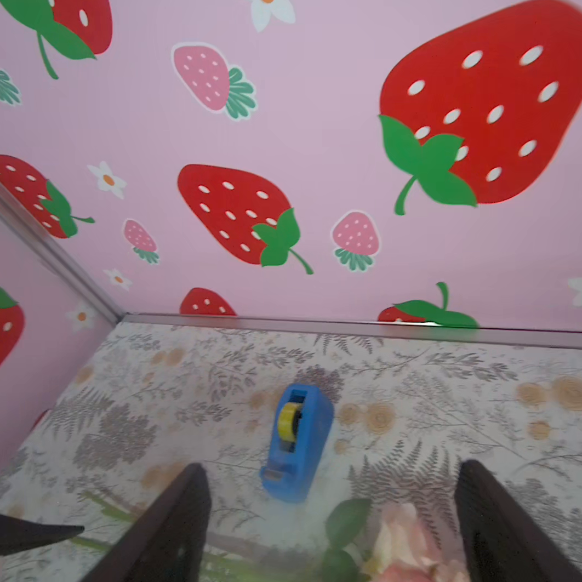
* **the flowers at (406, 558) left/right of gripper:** Right
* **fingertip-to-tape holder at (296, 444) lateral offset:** 2 inches left
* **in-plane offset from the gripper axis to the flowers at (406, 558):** 2 inches right, then 9 inches down
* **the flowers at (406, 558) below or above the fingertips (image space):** Below
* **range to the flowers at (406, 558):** 12 inches
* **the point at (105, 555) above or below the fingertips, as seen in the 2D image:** Below
